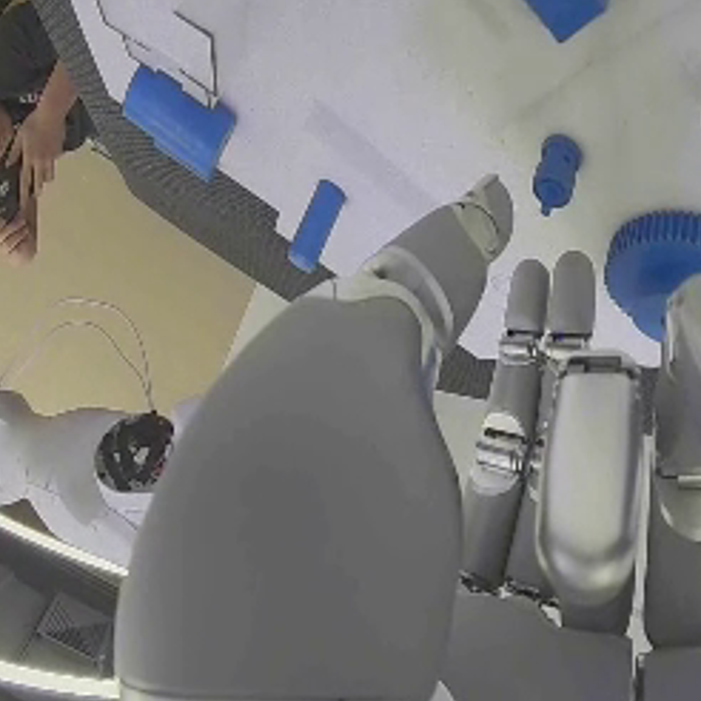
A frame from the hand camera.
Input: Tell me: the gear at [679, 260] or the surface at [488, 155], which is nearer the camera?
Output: the gear at [679, 260]
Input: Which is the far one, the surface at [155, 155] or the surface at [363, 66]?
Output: the surface at [155, 155]
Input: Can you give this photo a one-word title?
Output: Reaching
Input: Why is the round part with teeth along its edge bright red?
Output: It's blue, not red.
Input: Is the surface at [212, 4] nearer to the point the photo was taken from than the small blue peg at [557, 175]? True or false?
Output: false
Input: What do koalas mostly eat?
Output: Koalas mostly eat eucalyptus leaves.
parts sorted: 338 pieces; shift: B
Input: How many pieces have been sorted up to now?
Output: So far, 338 pieces have been sorted.
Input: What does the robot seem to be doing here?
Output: The robot hand seems to be reaching over a table to handle some loose plastic parts.
